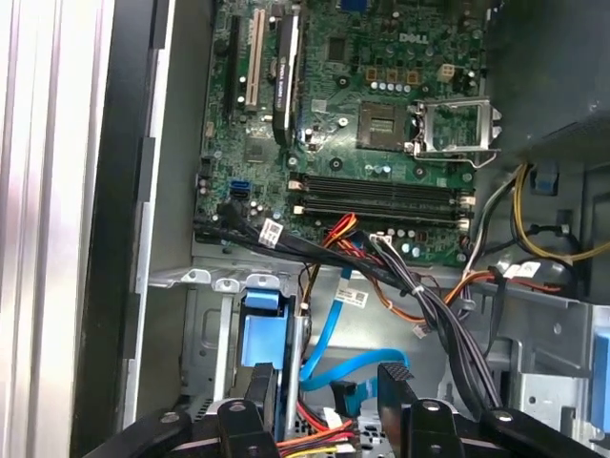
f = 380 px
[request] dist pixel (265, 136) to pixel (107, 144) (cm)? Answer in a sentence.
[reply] It's about 17.5 centimeters.
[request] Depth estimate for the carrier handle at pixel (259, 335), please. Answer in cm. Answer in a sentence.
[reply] The carrier handle at pixel (259, 335) sits about 19.3 centimeters away.
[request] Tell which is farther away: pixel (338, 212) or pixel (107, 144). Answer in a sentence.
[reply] Pixel (338, 212) is more distant.
